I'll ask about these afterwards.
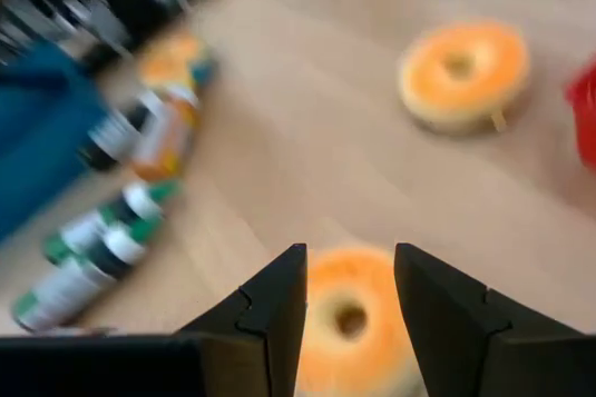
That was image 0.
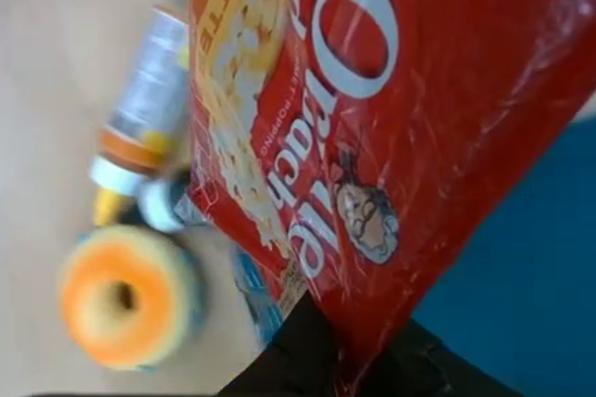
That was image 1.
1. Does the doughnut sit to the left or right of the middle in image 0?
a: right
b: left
a
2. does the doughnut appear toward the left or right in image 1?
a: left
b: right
a
